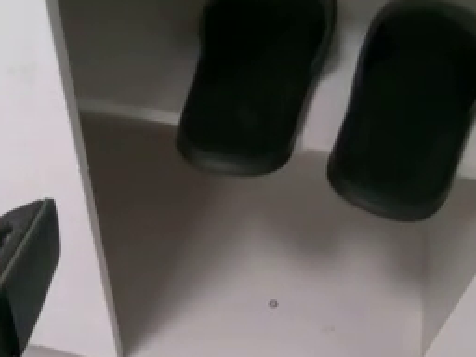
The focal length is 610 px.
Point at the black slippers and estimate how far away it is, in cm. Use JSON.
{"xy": [251, 67], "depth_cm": 39.4}
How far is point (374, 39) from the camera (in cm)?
40.1
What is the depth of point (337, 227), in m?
0.587
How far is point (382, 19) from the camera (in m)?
0.406
